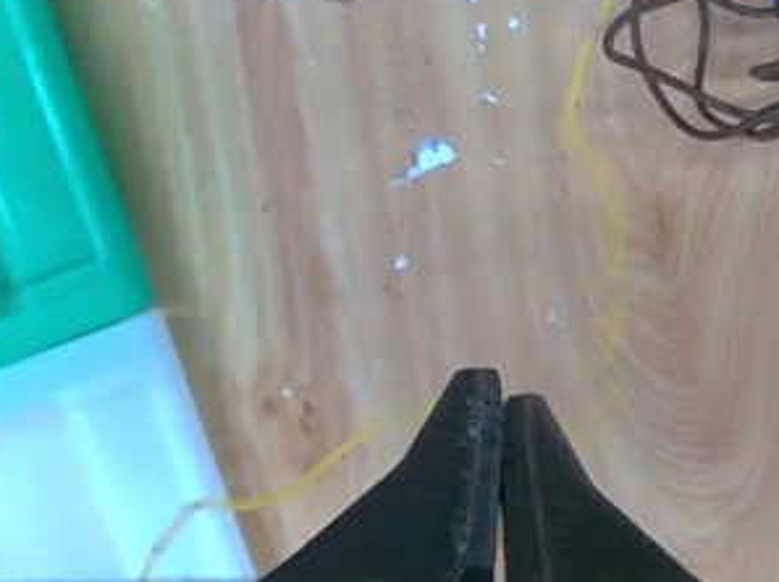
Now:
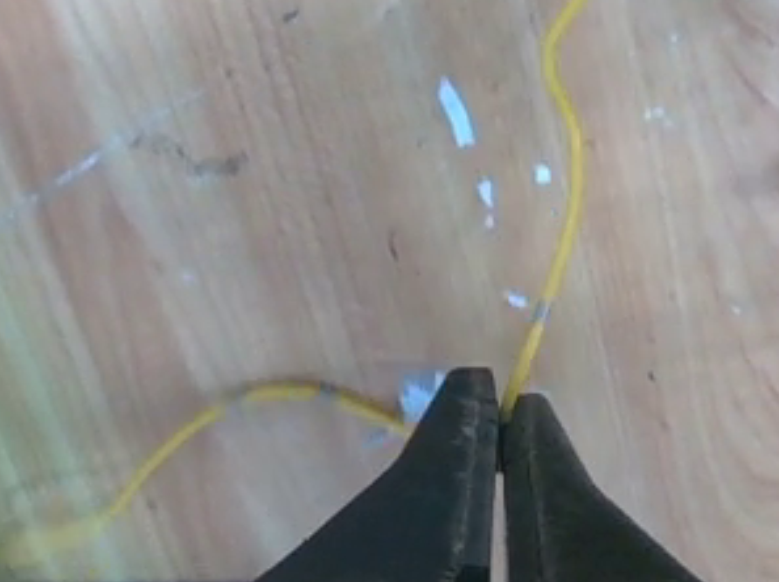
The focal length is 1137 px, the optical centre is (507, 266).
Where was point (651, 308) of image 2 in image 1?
[565, 111]
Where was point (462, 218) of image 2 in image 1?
[467, 46]
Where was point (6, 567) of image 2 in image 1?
[174, 242]
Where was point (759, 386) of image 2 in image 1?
[622, 170]
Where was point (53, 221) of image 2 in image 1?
[246, 21]
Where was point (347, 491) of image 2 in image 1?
[380, 212]
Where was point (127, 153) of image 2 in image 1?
out of view
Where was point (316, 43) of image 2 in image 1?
out of view
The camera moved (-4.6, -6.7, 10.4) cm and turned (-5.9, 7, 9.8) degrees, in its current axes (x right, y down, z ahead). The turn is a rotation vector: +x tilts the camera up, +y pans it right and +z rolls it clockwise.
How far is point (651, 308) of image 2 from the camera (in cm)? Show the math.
Same point in image 1: (565, 111)
Lens distortion: small
With the camera's turn undone = (565, 111) rotated by (5.9, -7, -9.8) degrees = (388, -6)
Disparity in y = -6 − 308 = -314 px
Pixels from centre = -6 − 266 = -272 px
Depth = (focal length × move down − pixels from centre × move ahead) / disparity = (1137 × (-6.7) − (-272) × 10.4) / (-314) = (-7617.9 − (-2828.8)) / (-314) = -4789.1 / (-314) = 15.3 cm
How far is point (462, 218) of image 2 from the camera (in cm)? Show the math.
Same point in image 1: (467, 46)
Lens distortion: small
With the camera's turn undone = (467, 46) rotated by (5.9, -7, -9.8) degrees = (275, -59)
Disparity in y = -59 − 218 = -277 px
Pixels from centre = -59 − 266 = -325 px
Depth = (focal length × move down − pixels from centre × move ahead) / disparity = (1137 × (-6.7) − (-325) × 10.4) / (-277) = (-7617.9 − (-3380)) / (-277) = -4237.9 / (-277) = 15.3 cm
